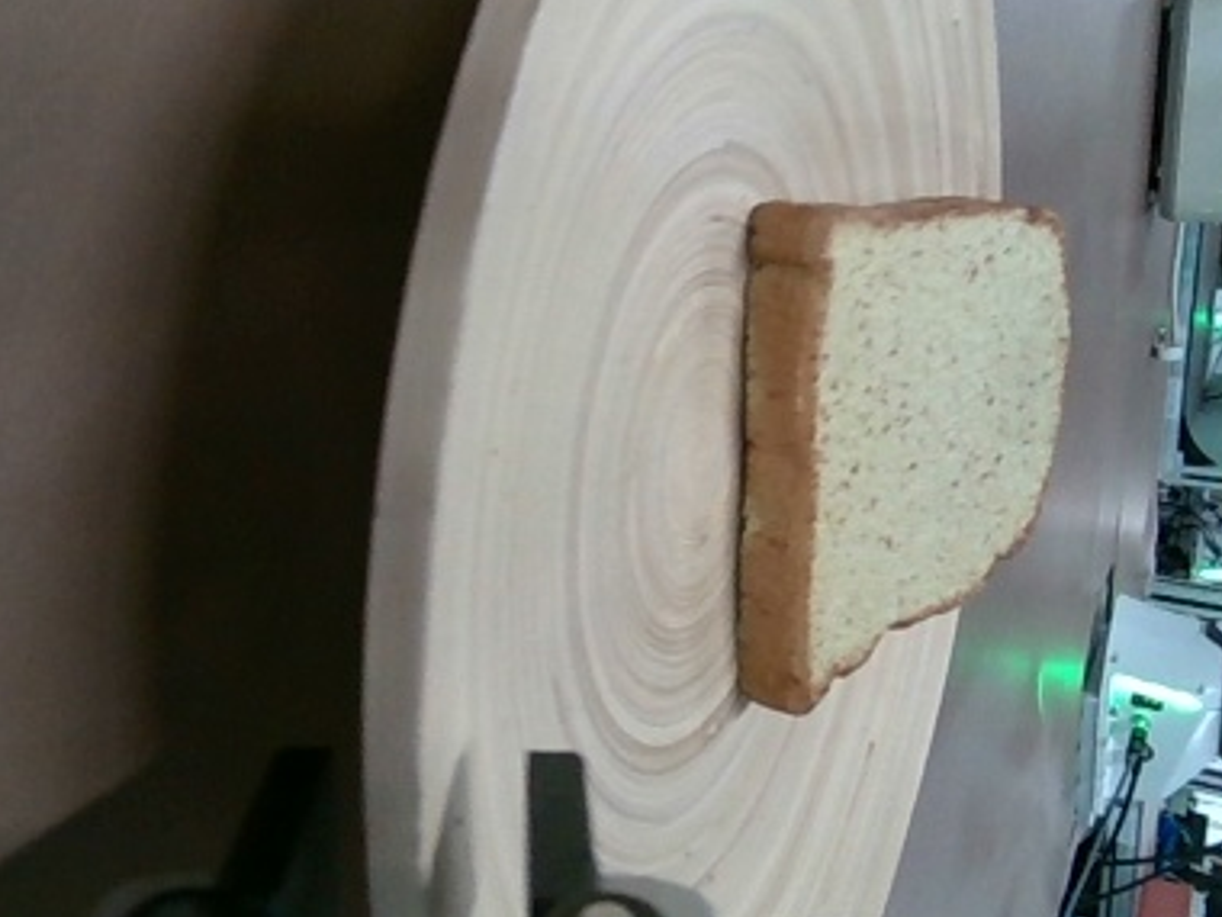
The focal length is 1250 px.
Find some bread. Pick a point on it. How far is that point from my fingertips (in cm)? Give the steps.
Where the fingertips would meet: pixel (430, 823), depth: about 16.4 cm
Bread: pixel (908, 323), depth: about 28.6 cm
Ahead = object depth - fingertip depth = 28.6 - 16.4 = 12.2 cm
Right of the fingertips: about 10.2 cm
Down from the fingertips: about -6.9 cm
Straight-line distance = sqrt(ahead^2 + right^2 + down^2) = sqrt(12.2^2 + 10.2^2 + (-6.9)^2) = 17.3 cm
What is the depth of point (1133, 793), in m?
1.216
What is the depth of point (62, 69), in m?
0.130
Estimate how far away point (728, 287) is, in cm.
25.7
